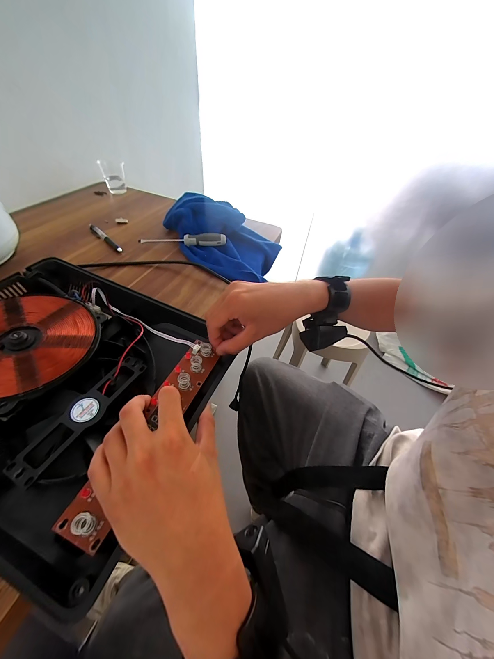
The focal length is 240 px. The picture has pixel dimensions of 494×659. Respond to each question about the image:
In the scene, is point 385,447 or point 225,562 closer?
point 225,562

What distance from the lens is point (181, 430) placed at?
0.648 feet

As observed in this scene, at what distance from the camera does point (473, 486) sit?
0.756 feet

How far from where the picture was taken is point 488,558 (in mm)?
190

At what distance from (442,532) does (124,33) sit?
5.191 ft

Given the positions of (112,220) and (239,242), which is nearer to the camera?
(239,242)

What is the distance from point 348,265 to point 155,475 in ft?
4.51

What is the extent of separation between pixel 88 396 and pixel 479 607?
14.88 inches

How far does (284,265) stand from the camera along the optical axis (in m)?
1.55

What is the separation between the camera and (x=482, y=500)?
0.724ft

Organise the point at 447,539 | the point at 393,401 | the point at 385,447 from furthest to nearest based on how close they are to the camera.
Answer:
1. the point at 393,401
2. the point at 385,447
3. the point at 447,539

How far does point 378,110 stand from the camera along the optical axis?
64.4 cm

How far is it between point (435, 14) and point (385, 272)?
3.718 ft

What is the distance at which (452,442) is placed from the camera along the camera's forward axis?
0.25 metres

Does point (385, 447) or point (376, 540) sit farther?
point (385, 447)

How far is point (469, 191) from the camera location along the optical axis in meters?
1.05

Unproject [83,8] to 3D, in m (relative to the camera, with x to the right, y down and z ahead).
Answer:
(-0.554, -1.087, 0.818)

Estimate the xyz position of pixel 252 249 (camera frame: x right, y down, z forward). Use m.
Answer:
(0.013, -0.182, 0.548)

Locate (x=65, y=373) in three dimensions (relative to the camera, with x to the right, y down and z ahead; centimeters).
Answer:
(-20.1, 4.9, 26.7)

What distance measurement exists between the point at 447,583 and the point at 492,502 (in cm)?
8.7

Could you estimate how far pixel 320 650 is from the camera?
0.906 feet

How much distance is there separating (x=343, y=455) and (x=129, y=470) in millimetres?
365

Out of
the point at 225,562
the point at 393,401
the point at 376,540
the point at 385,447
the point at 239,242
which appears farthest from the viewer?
the point at 393,401
